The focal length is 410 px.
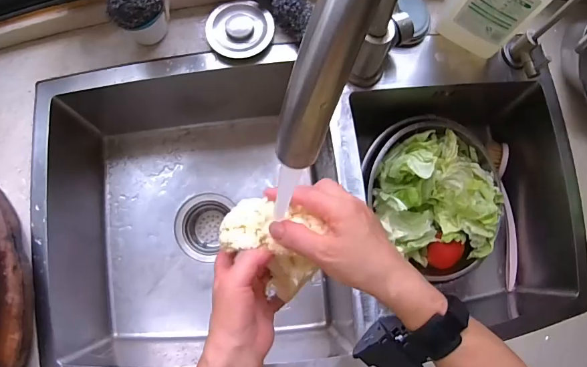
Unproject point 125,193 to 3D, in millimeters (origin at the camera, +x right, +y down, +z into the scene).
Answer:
(-276, 18, 639)

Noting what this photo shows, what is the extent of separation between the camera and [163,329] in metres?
0.607

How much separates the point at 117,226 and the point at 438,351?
523 millimetres

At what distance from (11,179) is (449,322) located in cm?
53.7

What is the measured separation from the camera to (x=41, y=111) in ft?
1.559

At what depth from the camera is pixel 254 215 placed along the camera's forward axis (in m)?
0.377

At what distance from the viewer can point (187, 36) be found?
1.623 ft

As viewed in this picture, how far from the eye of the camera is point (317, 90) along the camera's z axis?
0.168 metres

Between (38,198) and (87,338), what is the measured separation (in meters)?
0.215

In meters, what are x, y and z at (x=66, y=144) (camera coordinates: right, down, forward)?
(-0.321, -0.054, 0.518)

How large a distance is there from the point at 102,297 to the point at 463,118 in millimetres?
713

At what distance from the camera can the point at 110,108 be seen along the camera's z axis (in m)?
0.646

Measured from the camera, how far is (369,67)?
0.482 metres

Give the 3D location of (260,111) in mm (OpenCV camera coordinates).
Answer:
(-56, -124, 696)

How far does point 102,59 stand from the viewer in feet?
1.624

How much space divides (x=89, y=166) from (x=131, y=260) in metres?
0.170

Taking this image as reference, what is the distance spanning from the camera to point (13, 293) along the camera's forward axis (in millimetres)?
384
